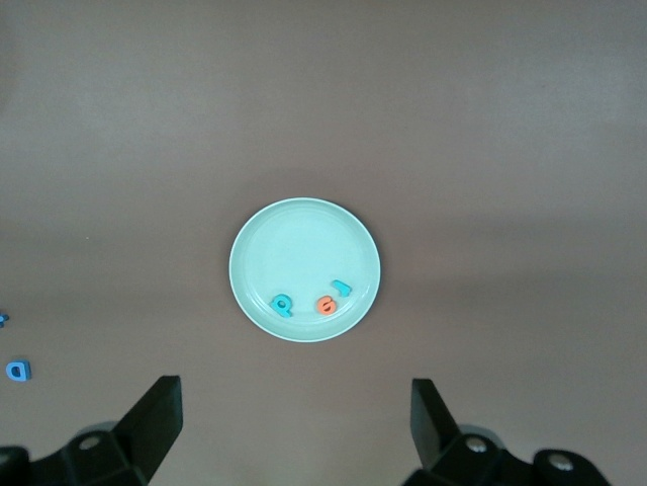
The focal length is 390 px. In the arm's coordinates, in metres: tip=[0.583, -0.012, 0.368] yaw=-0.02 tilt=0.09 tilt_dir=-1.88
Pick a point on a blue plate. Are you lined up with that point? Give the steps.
Blue plate: at (304, 260)
Where the gripper would land: (322, 233)
Offset right in the image ≈ -0.024 m
Offset up in the image ≈ -0.037 m
Image right, in the arm's axes = (cos(yaw), sin(yaw)) = (cos(-0.02), sin(-0.02)) = (1.000, -0.020)
Image up, in the arm's axes = (-sin(yaw), cos(yaw)) = (0.020, 1.000)
Move = offset right × image right + offset up × image up = -0.024 × (1.000, -0.020) + (-0.037) × (0.020, 1.000) = (-0.025, -0.037) m
Goal = tip + move = (0.583, -0.012) + (-0.025, -0.037) = (0.558, -0.049) m
Length of the move = √((-0.025)² + (-0.037)²) = 0.045 m
Lined up (within 0.02 m)? 0.045 ≥ 0.02, so no
